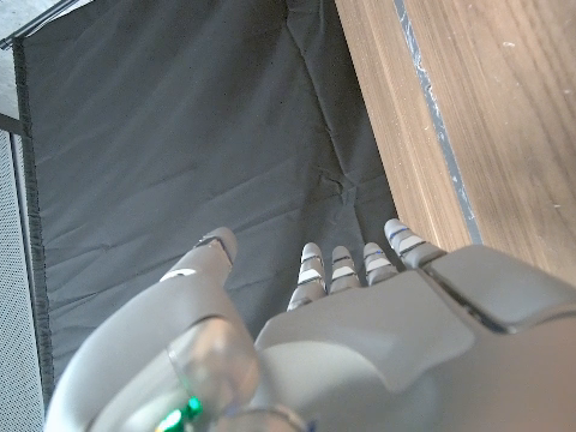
From where the picture was taken, point (445, 93) is about 0.219 m away.
From where the picture was taken, point (558, 192) is about 0.133 m away.
From where the picture was taken, point (432, 52) is about 0.223 m away.
